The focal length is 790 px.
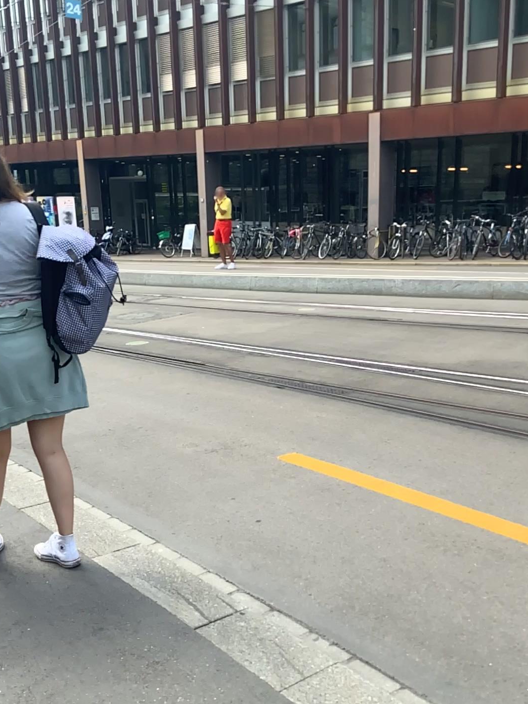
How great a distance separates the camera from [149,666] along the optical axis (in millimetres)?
2444

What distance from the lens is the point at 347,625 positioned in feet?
9.25

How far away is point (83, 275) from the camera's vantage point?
2.94 metres

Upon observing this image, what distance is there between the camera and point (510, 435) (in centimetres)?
485

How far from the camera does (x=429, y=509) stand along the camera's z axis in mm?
3803

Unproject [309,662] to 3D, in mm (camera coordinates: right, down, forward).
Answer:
(144, 977, 2453)

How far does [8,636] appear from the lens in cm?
267

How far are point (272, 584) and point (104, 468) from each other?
5.99 ft

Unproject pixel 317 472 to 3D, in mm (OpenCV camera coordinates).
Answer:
(301, 680, 4434)

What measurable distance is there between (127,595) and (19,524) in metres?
1.05

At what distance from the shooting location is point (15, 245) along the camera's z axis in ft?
9.75

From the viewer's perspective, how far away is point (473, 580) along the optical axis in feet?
10.1

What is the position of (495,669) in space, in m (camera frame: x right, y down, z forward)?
(0.75, 1.02, 2.49)

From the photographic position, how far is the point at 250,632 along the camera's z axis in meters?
2.63
